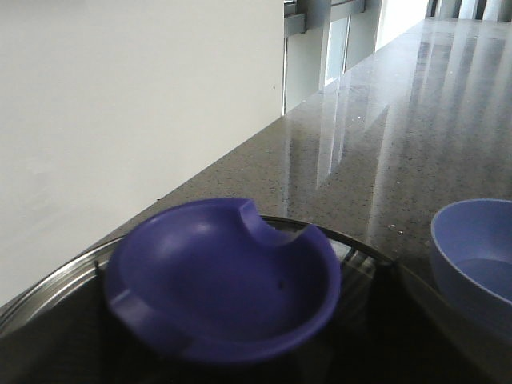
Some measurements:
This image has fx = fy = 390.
Q1. The bowl seen at (210,286) is to the right of the end effector, true? (yes/no)
A1. no

